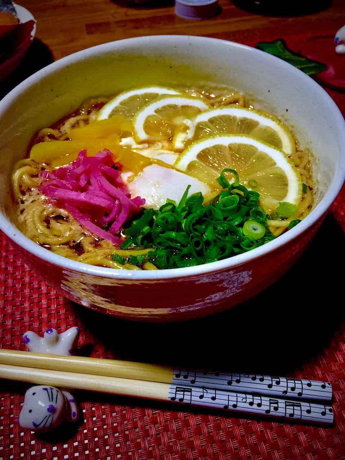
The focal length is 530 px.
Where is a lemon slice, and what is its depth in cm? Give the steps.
Position in the image: (247, 164)
Edges: (185, 149), (300, 185)
Size in pixels = sqrt((300 - 185)^2 + (185 - 149)^2) = 121 px
Real size ≈ 6.0 cm
Distance from the camera = focal length * real size / size in pixels = 530 * 6.0 / 121 = 26.3 cm
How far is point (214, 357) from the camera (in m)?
0.218
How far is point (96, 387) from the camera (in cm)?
20.6
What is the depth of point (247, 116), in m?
0.280
